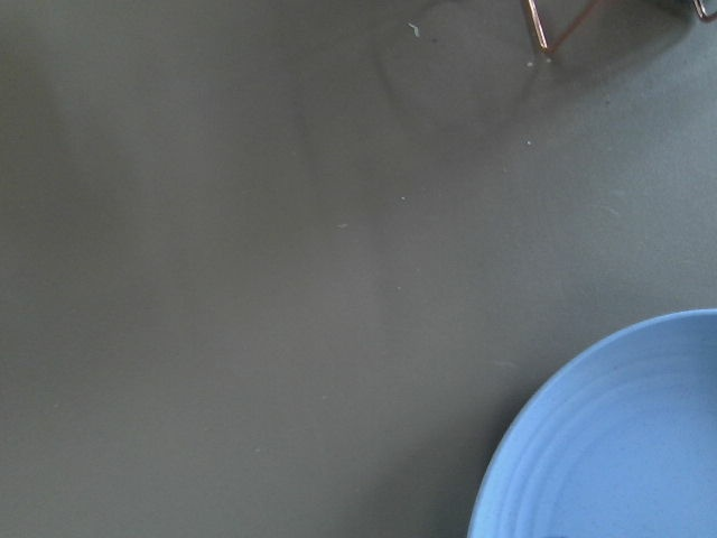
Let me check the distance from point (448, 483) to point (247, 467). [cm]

9.2

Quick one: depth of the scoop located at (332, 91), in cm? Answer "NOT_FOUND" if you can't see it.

NOT_FOUND

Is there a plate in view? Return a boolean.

true

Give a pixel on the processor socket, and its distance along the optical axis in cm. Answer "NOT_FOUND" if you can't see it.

NOT_FOUND

